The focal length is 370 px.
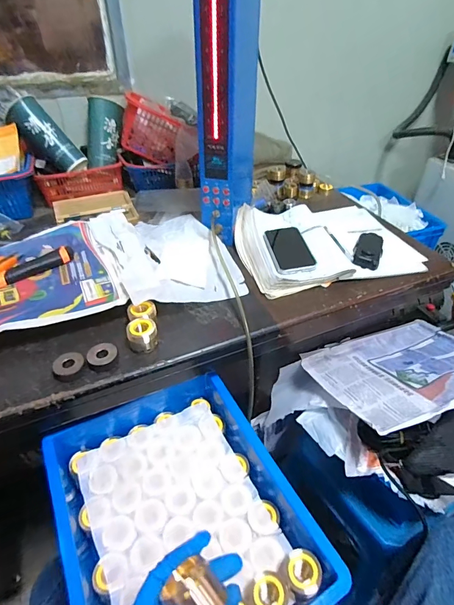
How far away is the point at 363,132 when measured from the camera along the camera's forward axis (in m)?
1.27

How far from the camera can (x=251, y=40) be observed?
2.003 ft

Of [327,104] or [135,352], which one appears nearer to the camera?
[135,352]

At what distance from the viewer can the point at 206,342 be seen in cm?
56.6

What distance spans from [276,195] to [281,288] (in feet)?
1.22

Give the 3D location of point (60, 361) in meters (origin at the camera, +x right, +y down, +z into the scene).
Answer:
(-0.225, 0.079, 0.510)

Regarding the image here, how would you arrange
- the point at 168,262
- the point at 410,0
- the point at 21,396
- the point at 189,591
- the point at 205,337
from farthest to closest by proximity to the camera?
the point at 410,0, the point at 168,262, the point at 205,337, the point at 21,396, the point at 189,591

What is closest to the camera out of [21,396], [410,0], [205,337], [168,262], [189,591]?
[189,591]

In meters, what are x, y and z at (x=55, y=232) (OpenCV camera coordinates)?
(-0.321, -0.132, 0.697)

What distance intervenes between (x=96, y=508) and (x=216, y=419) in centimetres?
19.8

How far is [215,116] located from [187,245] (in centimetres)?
22.9

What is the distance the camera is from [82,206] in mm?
857

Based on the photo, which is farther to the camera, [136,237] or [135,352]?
[136,237]

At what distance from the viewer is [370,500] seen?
665mm

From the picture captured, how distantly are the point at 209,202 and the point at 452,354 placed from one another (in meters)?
0.56

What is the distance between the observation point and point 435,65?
3.858 ft

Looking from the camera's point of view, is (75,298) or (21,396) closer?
(21,396)

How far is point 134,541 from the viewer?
0.47 meters

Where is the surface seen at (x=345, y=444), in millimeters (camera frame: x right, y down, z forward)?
(206, 243, 641)

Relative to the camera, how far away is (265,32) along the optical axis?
3.349 ft

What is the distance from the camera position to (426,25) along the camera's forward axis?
1.09m

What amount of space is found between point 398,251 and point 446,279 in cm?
10.2

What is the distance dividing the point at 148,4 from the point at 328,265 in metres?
0.79
